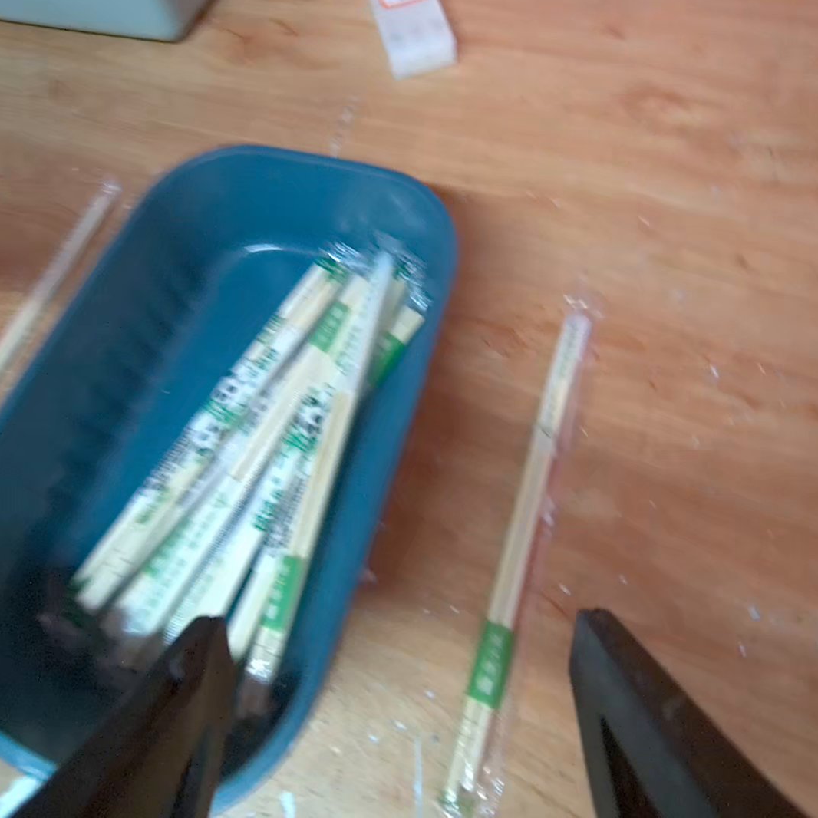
What left-right shift would put the TCP in line with the small white block?
Answer:
Right by 0.005 metres
Approach-axis distance from fingertips to the small white block, please.
Answer:
0.381 metres
